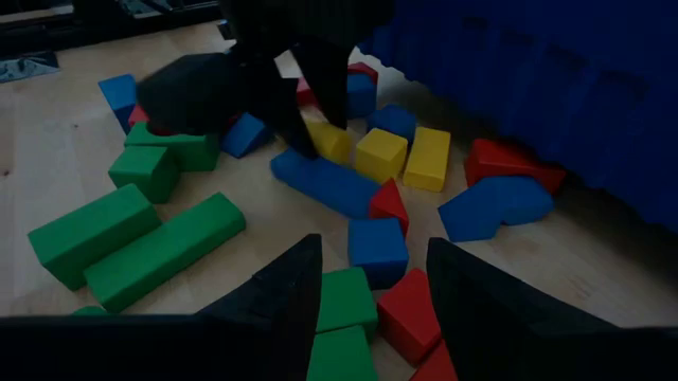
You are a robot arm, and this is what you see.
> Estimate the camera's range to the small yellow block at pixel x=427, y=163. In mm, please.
262 millimeters.
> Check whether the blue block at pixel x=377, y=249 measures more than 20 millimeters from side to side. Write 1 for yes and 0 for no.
1
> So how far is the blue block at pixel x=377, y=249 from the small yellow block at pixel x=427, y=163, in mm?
102 millimeters.
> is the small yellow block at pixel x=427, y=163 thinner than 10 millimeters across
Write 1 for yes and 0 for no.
0
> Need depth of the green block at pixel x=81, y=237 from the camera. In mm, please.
189 millimeters.
